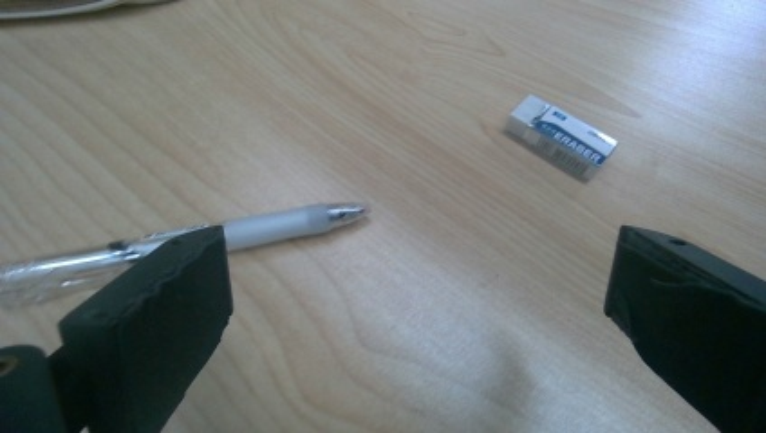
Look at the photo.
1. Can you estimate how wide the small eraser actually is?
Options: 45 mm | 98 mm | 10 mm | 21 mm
21 mm
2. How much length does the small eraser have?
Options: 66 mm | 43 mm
43 mm
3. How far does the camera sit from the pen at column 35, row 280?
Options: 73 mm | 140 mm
140 mm
